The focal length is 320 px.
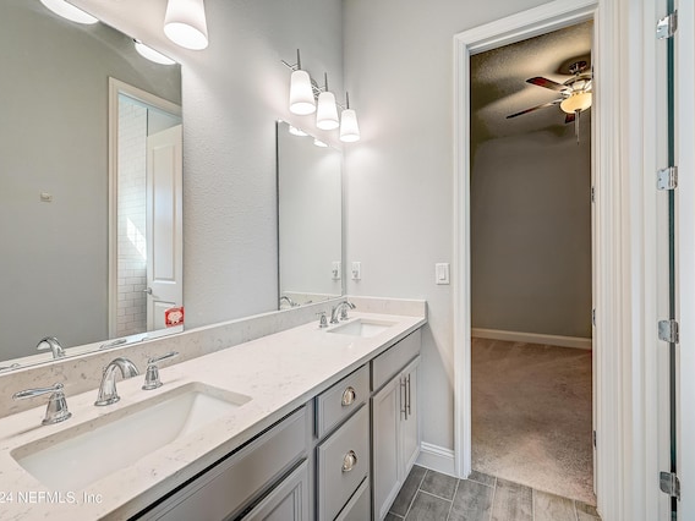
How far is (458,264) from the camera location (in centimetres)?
178

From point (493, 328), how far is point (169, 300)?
4395 millimetres

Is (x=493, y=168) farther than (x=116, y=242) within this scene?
Yes

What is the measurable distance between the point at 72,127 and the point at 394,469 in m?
1.83

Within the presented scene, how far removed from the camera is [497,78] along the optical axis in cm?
276

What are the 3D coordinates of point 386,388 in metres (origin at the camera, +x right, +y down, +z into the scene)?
(0.18, 0.58, 1.43)

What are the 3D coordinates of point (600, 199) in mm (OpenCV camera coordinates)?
(1228, -293, 1490)

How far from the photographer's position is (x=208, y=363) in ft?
3.89

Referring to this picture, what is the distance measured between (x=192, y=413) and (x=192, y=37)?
1.31 m

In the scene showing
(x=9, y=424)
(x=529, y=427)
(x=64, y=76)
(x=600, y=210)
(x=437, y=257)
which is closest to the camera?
(x=9, y=424)

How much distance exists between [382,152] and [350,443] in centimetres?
166

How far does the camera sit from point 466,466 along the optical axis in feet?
5.86

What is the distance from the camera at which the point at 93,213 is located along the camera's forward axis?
1036mm

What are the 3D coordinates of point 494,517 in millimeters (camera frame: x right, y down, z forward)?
(708, 1230, 1490)

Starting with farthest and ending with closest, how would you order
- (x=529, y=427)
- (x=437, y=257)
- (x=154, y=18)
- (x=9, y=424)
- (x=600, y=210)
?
1. (x=529, y=427)
2. (x=437, y=257)
3. (x=600, y=210)
4. (x=154, y=18)
5. (x=9, y=424)

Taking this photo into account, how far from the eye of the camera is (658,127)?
3.98ft

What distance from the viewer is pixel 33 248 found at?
0.92m

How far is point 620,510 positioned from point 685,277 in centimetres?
107

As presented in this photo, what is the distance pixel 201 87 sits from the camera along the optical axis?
1348 mm

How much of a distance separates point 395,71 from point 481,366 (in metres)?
3.08

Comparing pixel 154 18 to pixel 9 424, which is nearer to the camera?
pixel 9 424

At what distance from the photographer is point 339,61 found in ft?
7.24

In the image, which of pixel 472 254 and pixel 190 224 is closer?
pixel 190 224
